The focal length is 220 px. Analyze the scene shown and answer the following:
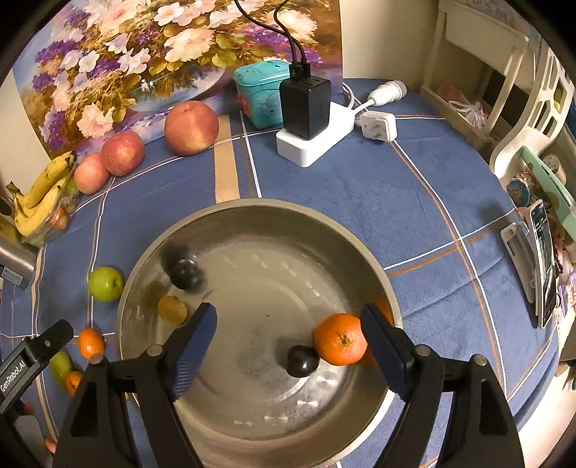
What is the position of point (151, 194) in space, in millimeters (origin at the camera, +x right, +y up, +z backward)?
(-173, 68, -238)

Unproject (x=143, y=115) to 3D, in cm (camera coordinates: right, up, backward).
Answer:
(-23.5, 21.7, -25.5)

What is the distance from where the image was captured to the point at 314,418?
0.136m

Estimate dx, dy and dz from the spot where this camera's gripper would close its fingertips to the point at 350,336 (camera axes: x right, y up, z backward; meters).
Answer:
(0.041, -0.023, -0.005)

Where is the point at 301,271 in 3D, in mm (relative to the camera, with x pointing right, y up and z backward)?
(12, -21, -187)

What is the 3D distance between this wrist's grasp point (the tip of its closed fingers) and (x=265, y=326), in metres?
0.055

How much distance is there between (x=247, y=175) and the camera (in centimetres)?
23.4

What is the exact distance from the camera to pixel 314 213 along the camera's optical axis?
6.94 inches

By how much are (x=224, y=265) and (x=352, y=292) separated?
11.3cm

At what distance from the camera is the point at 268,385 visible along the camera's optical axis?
5.95 inches

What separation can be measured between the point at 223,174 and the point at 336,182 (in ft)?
0.421

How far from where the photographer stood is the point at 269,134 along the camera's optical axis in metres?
0.270

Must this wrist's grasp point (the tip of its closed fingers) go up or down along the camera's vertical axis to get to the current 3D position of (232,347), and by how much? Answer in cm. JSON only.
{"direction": "down", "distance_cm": 4.6}

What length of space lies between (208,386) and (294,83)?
11.17 inches

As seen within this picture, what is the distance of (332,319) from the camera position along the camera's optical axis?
0.482ft

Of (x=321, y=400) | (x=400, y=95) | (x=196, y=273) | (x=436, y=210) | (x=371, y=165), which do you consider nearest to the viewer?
(x=321, y=400)

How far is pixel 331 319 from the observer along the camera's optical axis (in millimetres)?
147

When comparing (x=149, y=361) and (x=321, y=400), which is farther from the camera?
(x=321, y=400)

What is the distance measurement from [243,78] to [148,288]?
262mm

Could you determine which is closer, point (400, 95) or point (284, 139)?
point (284, 139)

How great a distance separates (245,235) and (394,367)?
0.530ft

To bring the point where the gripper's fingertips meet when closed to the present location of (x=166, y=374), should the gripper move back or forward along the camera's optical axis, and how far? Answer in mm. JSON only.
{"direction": "back", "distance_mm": 69}

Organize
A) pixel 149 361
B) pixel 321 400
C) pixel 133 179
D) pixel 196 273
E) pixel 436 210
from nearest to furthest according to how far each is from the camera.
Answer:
pixel 149 361 < pixel 321 400 < pixel 196 273 < pixel 436 210 < pixel 133 179

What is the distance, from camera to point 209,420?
0.444 feet

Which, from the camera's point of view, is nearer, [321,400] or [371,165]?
[321,400]

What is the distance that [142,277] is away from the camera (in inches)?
6.55

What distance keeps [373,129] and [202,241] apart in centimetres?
24.4
